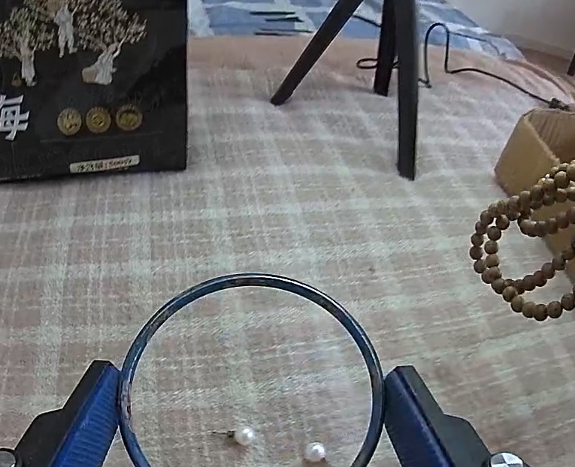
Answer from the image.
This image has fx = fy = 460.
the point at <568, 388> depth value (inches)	9.0
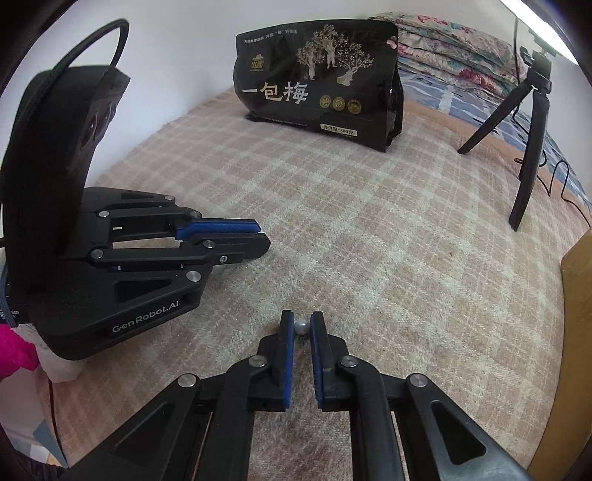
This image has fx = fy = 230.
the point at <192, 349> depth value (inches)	5.0
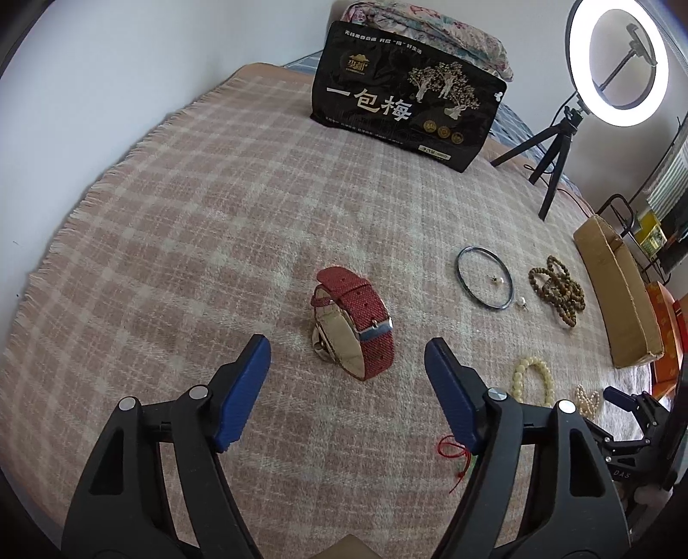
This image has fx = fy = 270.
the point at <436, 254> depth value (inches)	8.9
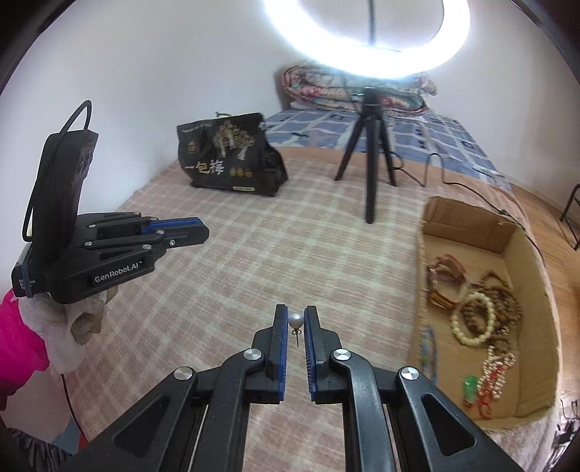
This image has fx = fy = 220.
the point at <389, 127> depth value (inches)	28.2
